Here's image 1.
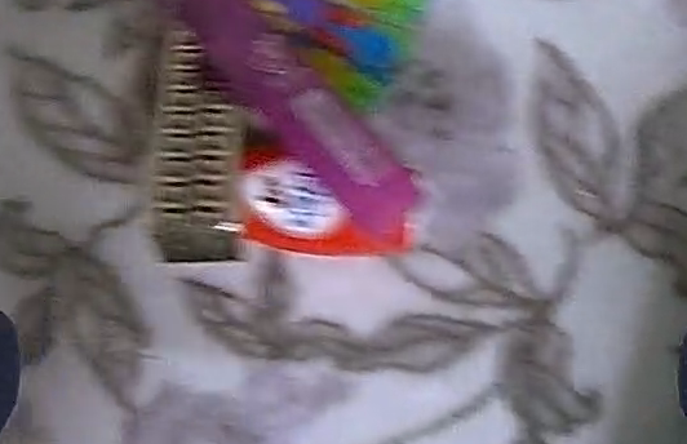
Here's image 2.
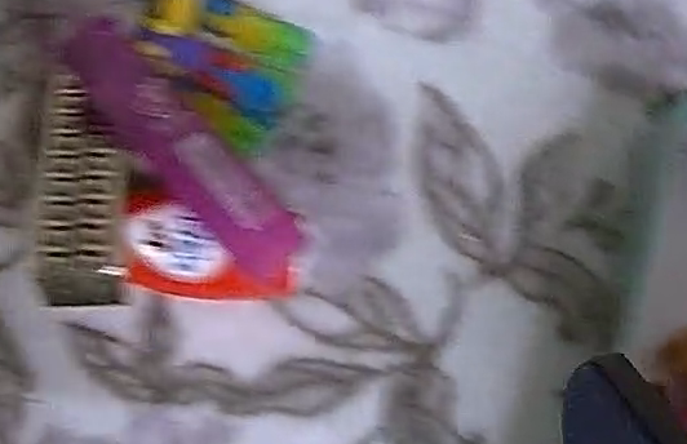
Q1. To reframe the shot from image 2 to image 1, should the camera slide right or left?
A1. left

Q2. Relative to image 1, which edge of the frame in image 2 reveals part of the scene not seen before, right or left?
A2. right

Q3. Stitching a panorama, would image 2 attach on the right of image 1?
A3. yes

